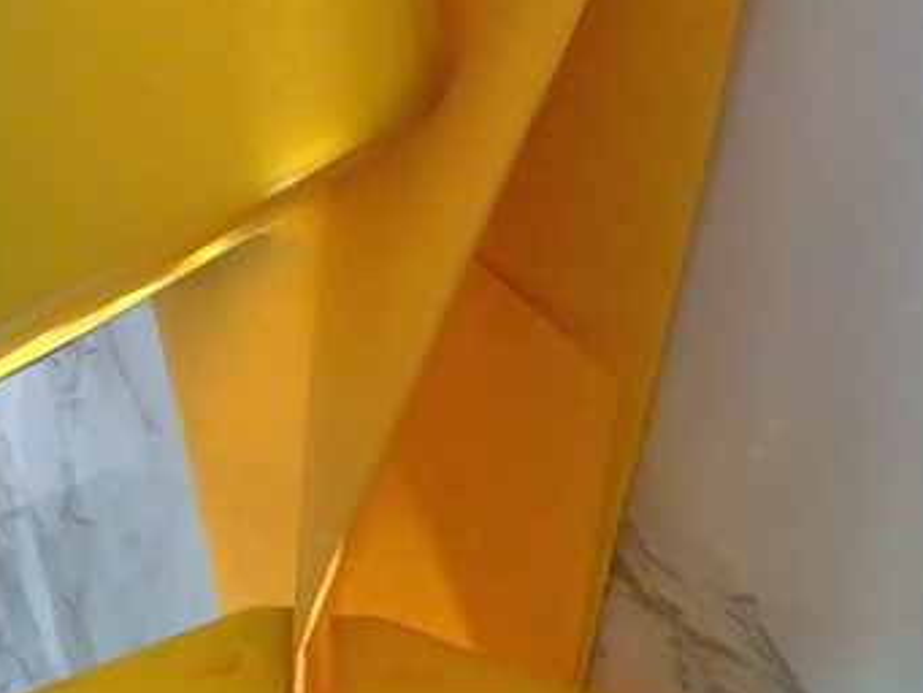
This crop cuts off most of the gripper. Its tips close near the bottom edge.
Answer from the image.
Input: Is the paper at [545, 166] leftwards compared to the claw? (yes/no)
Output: no
